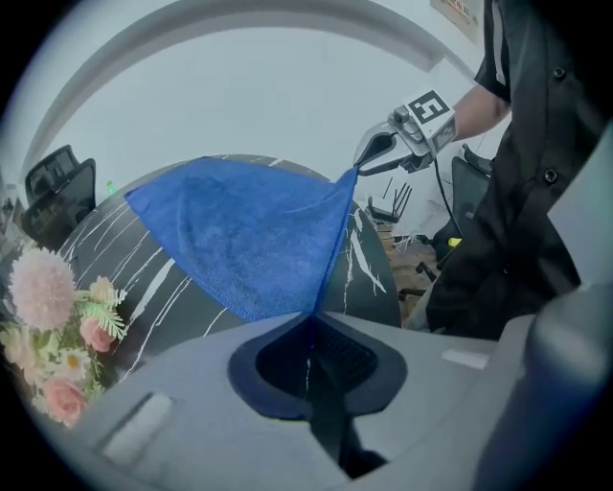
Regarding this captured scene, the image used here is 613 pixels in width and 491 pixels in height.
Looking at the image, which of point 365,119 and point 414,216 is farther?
point 414,216

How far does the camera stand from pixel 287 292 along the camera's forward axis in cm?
13.5

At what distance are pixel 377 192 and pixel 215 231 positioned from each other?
1.080 m

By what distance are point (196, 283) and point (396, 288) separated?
0.680 ft

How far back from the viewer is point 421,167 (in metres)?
0.211

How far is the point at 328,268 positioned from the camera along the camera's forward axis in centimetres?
14.6

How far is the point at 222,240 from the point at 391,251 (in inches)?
49.02

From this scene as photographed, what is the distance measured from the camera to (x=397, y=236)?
1.176 meters

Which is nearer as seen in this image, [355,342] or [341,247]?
[355,342]

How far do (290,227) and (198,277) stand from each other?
119 millimetres

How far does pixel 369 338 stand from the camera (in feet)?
0.213

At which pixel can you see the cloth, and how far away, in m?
[289,278], 0.136 m

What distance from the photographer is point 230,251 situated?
0.149 meters

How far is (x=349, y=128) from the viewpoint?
66.1 centimetres

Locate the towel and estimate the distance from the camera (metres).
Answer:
(250,241), 0.163 metres

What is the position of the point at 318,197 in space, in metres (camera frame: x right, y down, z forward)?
(0.018, -0.081, 0.252)

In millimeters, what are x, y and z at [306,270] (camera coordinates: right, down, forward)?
(-1, 29, 143)

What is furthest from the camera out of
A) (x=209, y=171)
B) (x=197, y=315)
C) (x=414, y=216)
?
(x=414, y=216)

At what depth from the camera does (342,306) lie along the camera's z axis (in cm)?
12.3
